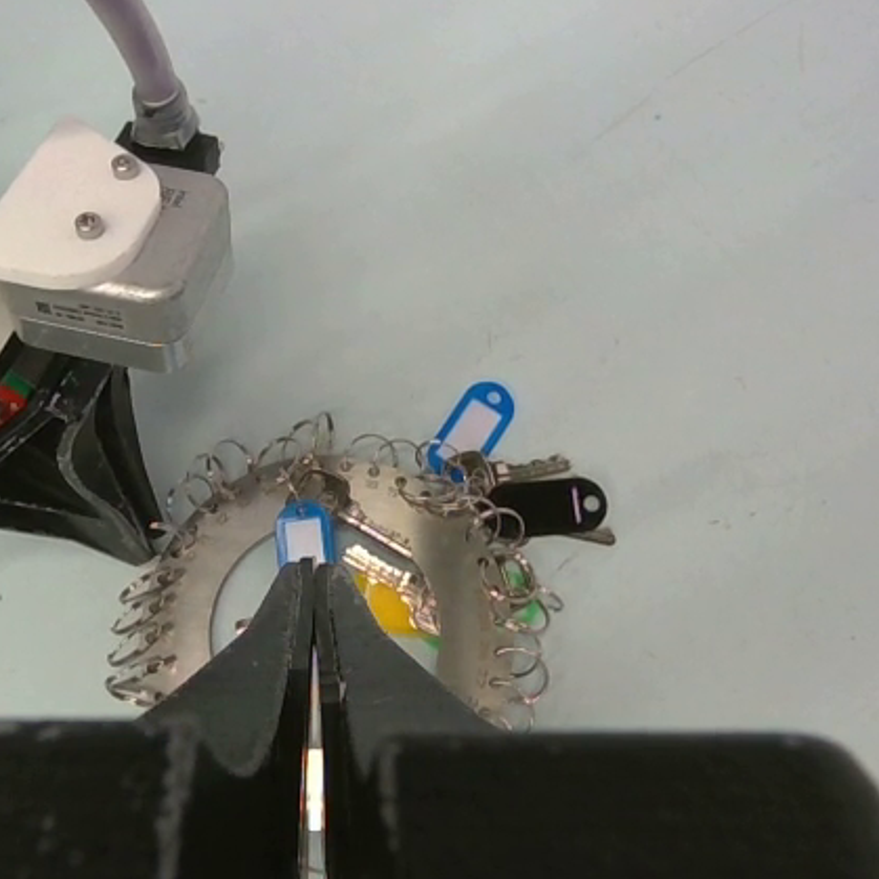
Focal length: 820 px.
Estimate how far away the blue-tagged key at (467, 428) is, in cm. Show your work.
Actual span ~ 2.3 cm
Edges: (449, 415), (493, 446)
Apparent span = sqrt((493 - 449)**2 + (446 - 415)**2) = 54 px
Depth = focal length * actual span / apparent span = 820 * 2.3 / 54 = 34.9 cm
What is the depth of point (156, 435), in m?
0.34
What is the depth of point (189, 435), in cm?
34.4
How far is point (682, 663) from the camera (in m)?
0.31
